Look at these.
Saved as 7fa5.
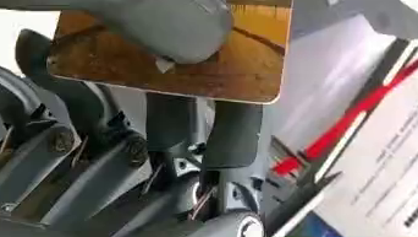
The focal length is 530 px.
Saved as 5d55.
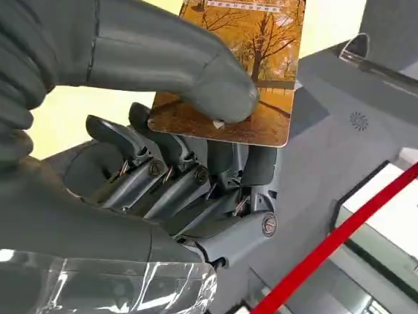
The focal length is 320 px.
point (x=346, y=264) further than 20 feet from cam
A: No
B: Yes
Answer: A: No
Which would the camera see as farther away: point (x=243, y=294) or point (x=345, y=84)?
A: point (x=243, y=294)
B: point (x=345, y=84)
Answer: A: point (x=243, y=294)
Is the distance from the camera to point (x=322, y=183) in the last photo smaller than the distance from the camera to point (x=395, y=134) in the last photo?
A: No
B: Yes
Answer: A: No
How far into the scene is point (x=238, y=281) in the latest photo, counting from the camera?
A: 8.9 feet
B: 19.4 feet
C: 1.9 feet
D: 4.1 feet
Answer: A: 8.9 feet
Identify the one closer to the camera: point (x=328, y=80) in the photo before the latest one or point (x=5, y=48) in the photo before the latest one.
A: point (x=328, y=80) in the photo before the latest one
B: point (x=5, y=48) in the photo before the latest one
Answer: B: point (x=5, y=48) in the photo before the latest one
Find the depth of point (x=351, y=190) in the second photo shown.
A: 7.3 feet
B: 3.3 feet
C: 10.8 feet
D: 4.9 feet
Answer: C: 10.8 feet
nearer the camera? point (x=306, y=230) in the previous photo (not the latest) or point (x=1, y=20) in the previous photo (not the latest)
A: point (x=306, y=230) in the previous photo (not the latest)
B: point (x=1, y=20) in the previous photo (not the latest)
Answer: B: point (x=1, y=20) in the previous photo (not the latest)
